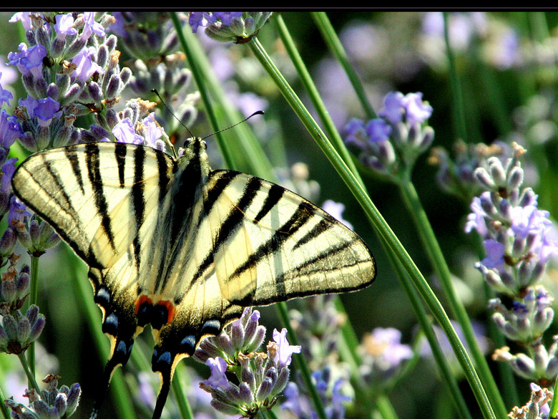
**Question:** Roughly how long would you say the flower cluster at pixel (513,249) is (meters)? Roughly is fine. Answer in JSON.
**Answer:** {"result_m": 0.05}

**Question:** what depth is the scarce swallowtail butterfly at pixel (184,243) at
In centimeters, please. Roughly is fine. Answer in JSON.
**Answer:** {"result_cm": 21}

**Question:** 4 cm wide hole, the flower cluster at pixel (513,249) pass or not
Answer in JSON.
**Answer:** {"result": true}

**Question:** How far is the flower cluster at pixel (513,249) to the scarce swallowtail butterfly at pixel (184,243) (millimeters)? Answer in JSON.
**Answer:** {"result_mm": 67}

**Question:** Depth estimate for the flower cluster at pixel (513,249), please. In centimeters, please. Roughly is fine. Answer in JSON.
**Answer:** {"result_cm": 20}

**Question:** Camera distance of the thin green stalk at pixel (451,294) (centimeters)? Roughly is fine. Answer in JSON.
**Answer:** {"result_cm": 21}

